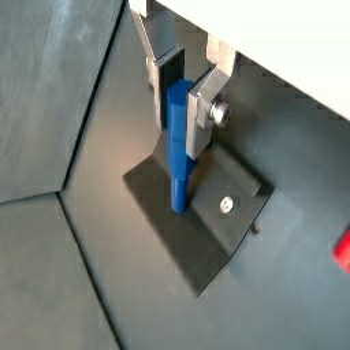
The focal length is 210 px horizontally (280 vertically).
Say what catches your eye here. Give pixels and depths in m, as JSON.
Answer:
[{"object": "fixture", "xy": [212, 233], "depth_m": 0.198}, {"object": "peg", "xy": [178, 150], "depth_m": 0.152}]

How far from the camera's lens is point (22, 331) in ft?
0.930

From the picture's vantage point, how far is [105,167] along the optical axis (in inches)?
12.18

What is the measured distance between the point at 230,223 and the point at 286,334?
7.6 cm

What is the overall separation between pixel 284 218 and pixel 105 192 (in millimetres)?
231

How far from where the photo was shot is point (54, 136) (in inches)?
13.62

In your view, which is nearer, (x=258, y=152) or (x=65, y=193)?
(x=258, y=152)

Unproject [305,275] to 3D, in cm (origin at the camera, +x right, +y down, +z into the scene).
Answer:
(10.1, 5.7, 15.9)

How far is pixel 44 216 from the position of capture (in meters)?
0.366

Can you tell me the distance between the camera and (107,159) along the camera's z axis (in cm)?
30.8

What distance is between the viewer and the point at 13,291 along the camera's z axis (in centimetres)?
30.8

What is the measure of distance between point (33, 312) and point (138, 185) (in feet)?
0.718

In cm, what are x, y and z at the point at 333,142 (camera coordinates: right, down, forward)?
(11.6, -1.7, 15.2)

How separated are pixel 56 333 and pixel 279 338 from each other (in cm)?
27.0

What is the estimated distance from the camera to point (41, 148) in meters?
0.352

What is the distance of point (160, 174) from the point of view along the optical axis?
0.233 m

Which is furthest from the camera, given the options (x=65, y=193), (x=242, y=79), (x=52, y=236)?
(x=65, y=193)

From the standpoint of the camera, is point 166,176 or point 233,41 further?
point 166,176
